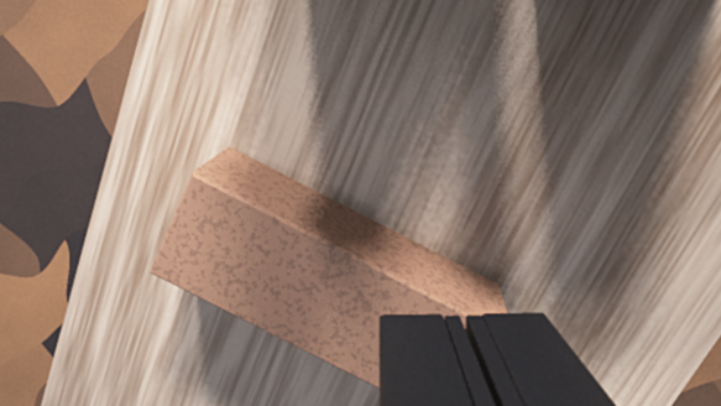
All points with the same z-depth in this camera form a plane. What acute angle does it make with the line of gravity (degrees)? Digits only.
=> 71
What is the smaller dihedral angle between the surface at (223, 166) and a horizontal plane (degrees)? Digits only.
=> 90
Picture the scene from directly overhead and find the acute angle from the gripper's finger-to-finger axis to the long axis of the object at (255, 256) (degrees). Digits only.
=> 27
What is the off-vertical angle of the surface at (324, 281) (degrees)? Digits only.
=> 90
